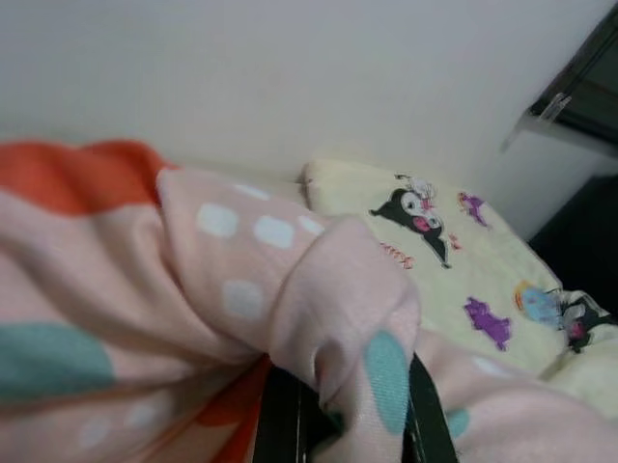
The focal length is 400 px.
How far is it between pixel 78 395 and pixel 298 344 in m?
0.051

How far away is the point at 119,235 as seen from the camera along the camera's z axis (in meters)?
0.077

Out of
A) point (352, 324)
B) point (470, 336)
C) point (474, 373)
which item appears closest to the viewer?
point (352, 324)

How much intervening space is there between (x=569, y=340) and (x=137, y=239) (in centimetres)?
97.5

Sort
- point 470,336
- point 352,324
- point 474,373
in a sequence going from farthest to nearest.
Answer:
point 470,336 → point 474,373 → point 352,324

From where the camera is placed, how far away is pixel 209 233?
78 mm

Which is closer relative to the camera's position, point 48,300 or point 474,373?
point 48,300

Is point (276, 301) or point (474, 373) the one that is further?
point (474, 373)

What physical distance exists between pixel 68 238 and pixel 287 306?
0.046m

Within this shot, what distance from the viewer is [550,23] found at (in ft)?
2.777

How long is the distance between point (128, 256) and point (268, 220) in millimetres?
28

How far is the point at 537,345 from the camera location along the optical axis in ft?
2.572

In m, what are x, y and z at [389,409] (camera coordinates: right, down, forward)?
(0.012, 0.028, 0.062)

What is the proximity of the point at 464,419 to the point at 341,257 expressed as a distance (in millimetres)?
60

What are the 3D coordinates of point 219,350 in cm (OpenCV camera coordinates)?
(-1.9, 2.5, 8.2)

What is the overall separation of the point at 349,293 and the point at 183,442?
6.0 centimetres

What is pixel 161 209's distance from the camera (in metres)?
0.080

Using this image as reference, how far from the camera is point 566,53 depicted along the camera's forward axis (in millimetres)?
912

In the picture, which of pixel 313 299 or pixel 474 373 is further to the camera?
pixel 474 373

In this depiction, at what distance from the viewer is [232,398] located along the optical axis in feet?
0.304

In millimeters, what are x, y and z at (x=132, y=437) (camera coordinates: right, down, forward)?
(-41, 47, 89)

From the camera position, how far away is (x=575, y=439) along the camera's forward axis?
3.79 inches

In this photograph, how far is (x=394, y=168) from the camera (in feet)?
3.223
